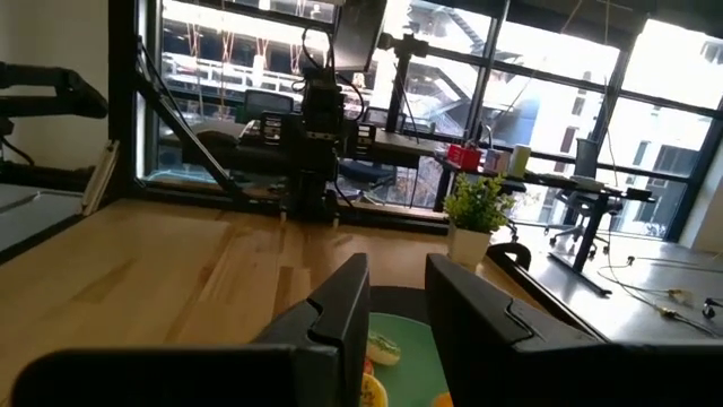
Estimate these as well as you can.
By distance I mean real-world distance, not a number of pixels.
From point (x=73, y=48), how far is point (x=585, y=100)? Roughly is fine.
Roughly 162 inches.
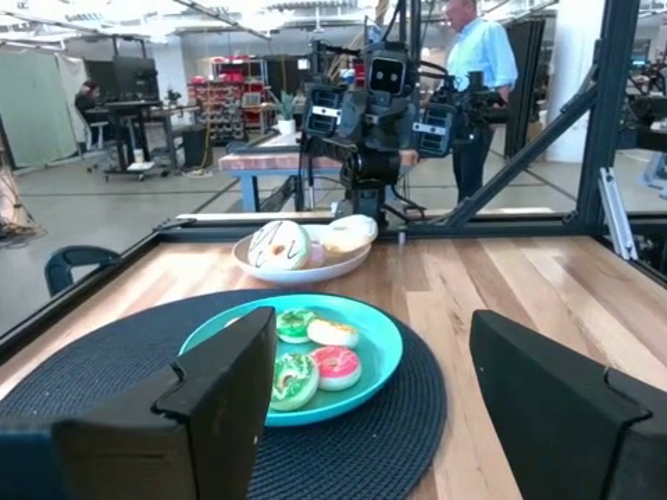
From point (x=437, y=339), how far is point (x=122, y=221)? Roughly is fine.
Roughly 140 inches.
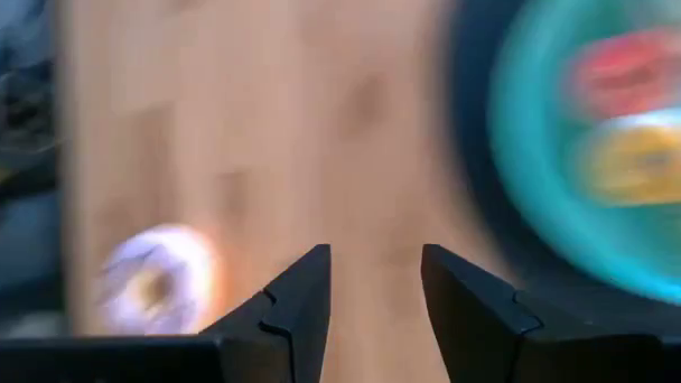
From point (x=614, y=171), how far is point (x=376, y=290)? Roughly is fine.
Roughly 6 inches.
